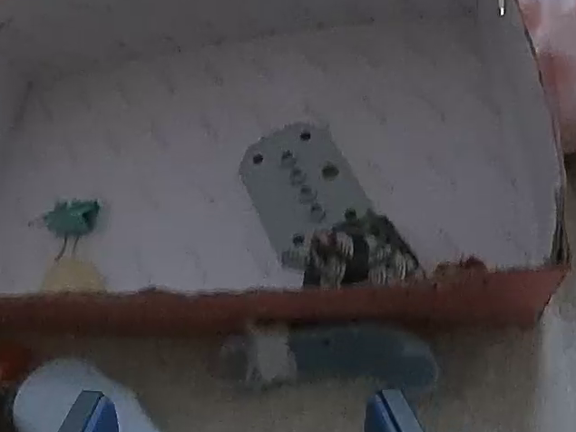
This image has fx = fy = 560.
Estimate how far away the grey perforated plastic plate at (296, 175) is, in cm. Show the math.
True span ≈ 4.4 cm
Edge pixels: (258, 216), (347, 165)
Span in the image = √((347 - 258)² + (216 - 165)²) = 103 px
Depth = focal length × true span / span in the image = 560 × 4.4 / 103 = 23.9 cm
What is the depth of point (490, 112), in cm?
22.8
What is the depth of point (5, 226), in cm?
28.4
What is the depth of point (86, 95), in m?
0.305
